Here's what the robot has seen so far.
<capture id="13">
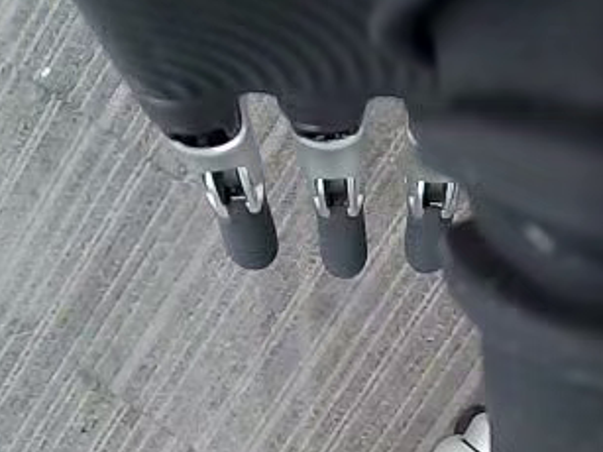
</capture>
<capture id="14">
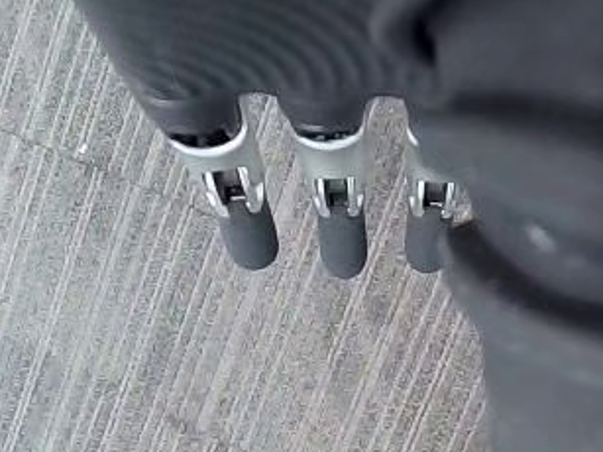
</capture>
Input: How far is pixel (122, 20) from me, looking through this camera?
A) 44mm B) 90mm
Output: B)
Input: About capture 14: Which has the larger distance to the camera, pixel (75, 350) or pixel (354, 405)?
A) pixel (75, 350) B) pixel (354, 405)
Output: A)
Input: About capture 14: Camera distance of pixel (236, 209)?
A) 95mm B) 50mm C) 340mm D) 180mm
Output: D)
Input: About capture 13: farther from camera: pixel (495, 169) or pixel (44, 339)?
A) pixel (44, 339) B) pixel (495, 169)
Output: A)
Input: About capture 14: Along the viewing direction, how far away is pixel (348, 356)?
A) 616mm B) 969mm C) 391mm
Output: A)
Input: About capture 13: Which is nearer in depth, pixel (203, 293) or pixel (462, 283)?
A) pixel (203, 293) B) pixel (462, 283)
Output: B)
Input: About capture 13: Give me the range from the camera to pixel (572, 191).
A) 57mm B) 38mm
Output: A)
